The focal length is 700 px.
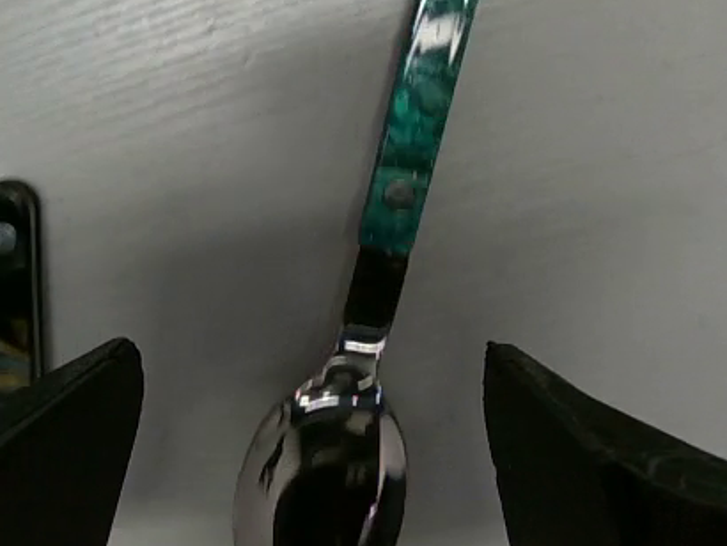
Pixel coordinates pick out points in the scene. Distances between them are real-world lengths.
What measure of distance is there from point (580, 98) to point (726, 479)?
0.11 metres

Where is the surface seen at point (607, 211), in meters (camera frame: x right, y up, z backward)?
(0.059, 0.015, -0.171)

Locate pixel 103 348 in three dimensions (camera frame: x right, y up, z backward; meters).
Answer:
(-0.051, -0.015, -0.134)

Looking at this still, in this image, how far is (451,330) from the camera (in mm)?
178

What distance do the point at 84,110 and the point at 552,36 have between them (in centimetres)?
10.7

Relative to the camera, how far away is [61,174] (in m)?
0.16

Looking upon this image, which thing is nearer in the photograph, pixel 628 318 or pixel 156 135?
pixel 156 135

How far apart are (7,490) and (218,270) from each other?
8.6cm

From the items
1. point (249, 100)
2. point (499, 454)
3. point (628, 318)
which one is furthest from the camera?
point (628, 318)

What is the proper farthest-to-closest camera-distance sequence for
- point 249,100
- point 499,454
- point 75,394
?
point 249,100 > point 499,454 > point 75,394

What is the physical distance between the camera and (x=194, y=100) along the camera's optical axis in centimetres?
15.6

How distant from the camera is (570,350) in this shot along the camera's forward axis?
7.16 inches

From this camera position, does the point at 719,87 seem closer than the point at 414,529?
Yes

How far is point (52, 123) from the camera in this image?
15.5cm

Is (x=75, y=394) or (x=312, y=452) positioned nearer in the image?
(x=75, y=394)

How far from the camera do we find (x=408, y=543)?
198mm

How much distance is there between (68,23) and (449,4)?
0.08 meters

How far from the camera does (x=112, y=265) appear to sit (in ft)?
0.55

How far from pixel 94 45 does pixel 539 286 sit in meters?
0.12

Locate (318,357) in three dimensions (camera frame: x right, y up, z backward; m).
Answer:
(-0.012, -0.021, -0.177)

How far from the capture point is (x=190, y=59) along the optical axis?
0.503 ft

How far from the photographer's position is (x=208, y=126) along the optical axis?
158 mm

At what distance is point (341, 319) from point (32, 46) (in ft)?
0.30
